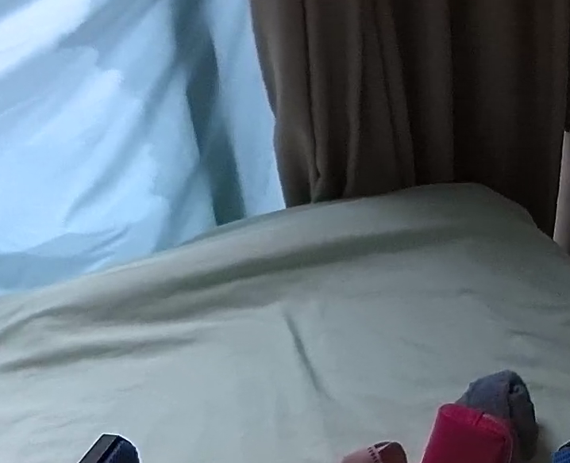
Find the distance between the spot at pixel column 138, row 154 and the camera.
91.5 cm
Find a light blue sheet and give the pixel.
column 30, row 109
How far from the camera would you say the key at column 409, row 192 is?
key not found
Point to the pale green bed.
column 228, row 355
